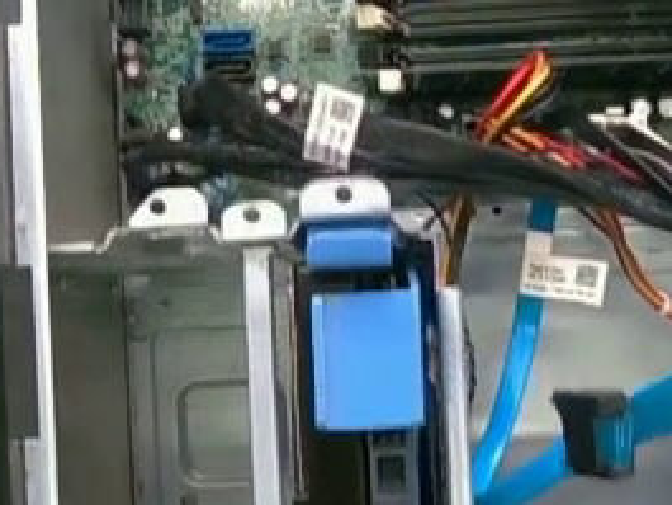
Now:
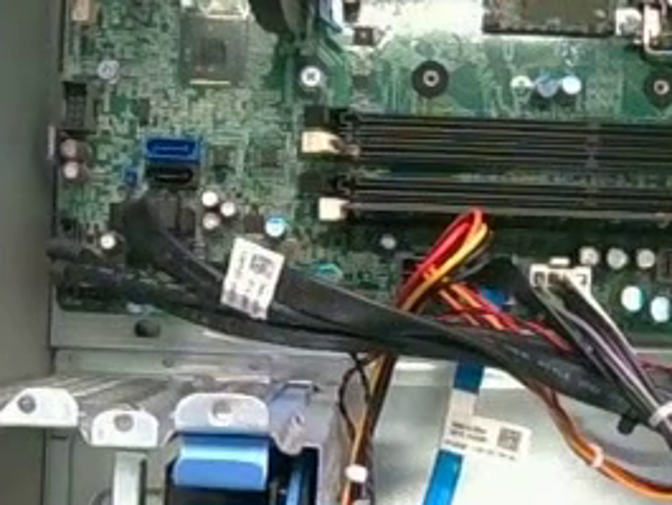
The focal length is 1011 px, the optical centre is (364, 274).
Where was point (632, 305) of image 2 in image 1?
out of view
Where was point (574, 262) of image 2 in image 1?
[628, 111]
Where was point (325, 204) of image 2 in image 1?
[384, 75]
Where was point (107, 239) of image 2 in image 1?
[175, 133]
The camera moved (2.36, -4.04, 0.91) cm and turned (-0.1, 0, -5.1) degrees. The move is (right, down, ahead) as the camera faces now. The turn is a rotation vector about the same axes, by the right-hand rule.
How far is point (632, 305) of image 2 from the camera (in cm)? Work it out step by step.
Match in image 1: out of view, so can't triangulate
Estimated depth ~ 31.9 cm
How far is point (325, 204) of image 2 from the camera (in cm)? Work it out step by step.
Match in image 1: (384, 75)
Lens distortion: small
With the camera's turn undone = (384, 75) rotated by (0.1, 0, 5.1) degrees = (402, 76)
Shift in y = 76 - 204 = -128 px
Pixels from centre = 76 - 274 = -198 px
Depth = (focal length * move down - pixels from centre * move ahead) / shift = (1011 * (-4.04) - (-198) * 0.91) / (-128) = (-4084.44 - (-180.18)) / (-128) = -3904.26 / (-128) = 30.5 cm
